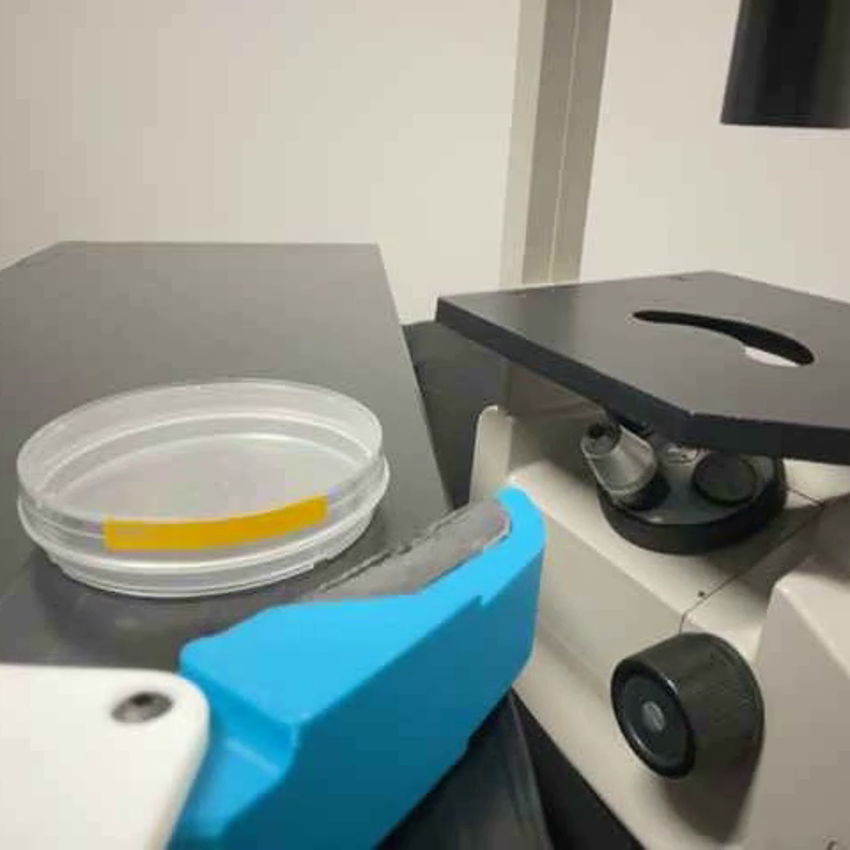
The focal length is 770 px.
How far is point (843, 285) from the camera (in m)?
1.011
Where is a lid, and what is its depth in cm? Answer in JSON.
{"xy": [197, 443], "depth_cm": 25.0}
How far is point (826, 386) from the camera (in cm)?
25.8
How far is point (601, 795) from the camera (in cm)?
33.2
